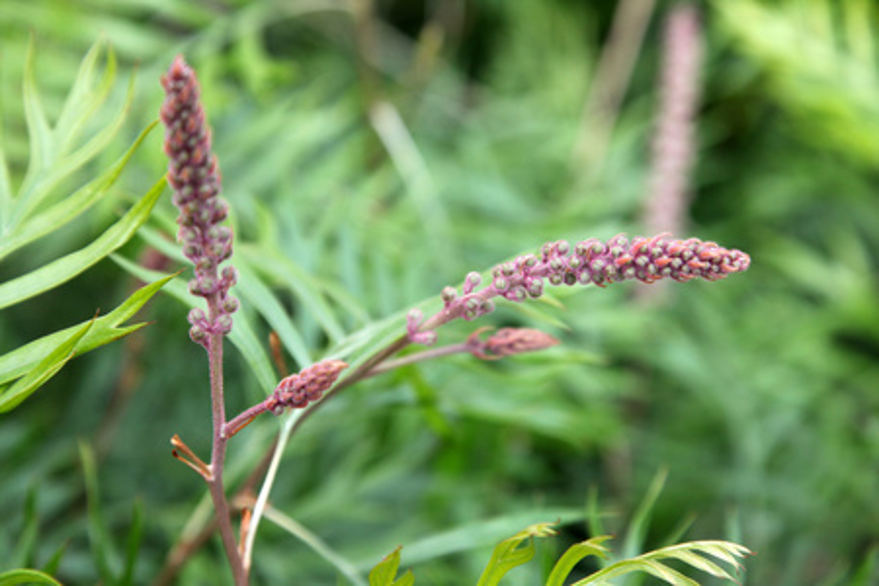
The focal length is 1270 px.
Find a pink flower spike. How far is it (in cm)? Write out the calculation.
Position in the image: (305, 385)
Endpoints: (266, 407), (346, 364)
Span in the image = sqrt((346 - 266)^2 + (407 - 364)^2) = 91 px
Actual span: about 1.8 cm
Depth = focal length * actual span / span in the image = 1270 * 1.8 / 91 = 25.1 cm
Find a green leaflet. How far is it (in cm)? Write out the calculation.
Position in the image: (65, 131)
Endpoints: (8, 227), (104, 43)
Span in the image = sqrt((104 - 8)^2 + (227 - 43)^2) = 208 px
Actual span: about 5.0 cm
Depth = focal length * actual span / span in the image = 1270 * 5.0 / 208 = 30.5 cm
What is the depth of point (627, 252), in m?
0.255
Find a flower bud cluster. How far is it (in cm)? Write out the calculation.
Position in the image: (586, 270)
Endpoints: (411, 317), (747, 254)
Span in the image = sqrt((747 - 411)^2 + (317 - 254)^2) = 342 px
Actual span: about 6.9 cm
Depth = focal length * actual span / span in the image = 1270 * 6.9 / 342 = 25.6 cm
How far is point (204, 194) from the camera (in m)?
0.236
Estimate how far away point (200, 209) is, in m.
0.237
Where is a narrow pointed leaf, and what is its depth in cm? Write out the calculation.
Position in the image: (36, 125)
Endpoints: (24, 204), (32, 38)
Span in the image = sqrt((32 - 24)^2 + (204 - 38)^2) = 166 px
Actual span: about 4.1 cm
Depth = focal length * actual span / span in the image = 1270 * 4.1 / 166 = 31.4 cm
